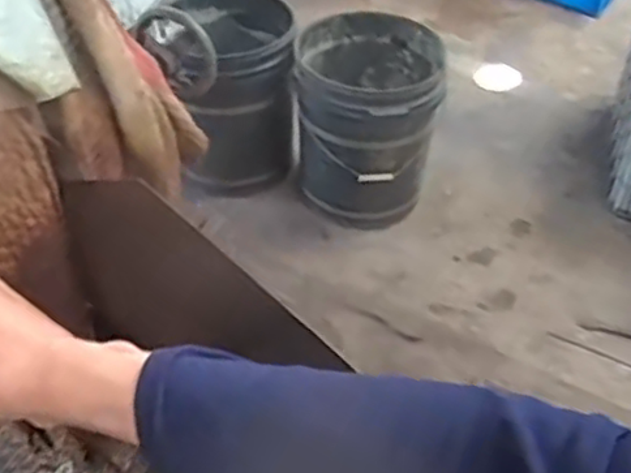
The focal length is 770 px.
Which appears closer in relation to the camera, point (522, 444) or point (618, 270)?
point (522, 444)

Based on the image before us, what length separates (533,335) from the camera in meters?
1.75

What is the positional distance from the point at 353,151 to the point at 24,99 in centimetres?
129.3

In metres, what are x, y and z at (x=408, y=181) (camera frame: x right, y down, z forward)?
(0.249, -0.147, 2.063)

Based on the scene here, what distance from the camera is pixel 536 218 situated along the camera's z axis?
2048 mm

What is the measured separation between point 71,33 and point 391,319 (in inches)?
47.95

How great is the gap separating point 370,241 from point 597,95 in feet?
3.29

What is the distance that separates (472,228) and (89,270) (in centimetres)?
145.9

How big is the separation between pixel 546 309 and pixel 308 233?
0.61 m

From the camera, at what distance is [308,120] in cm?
181.9

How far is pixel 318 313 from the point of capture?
1734 millimetres

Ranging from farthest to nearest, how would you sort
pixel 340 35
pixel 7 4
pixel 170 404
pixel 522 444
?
pixel 340 35
pixel 7 4
pixel 170 404
pixel 522 444

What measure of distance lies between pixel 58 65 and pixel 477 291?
139.6 centimetres

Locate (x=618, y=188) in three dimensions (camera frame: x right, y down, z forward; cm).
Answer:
(81.0, -13.0, 206.0)

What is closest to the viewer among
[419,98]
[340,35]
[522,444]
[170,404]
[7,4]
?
[522,444]

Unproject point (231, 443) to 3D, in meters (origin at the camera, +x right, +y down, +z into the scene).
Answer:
(-0.040, 0.098, 0.376)

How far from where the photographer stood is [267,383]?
0.39m

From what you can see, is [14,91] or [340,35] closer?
[14,91]

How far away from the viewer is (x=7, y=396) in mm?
388

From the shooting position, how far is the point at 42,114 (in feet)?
2.23

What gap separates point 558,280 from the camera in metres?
1.84

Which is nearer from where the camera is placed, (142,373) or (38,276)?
(142,373)

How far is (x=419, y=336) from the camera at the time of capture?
1736mm
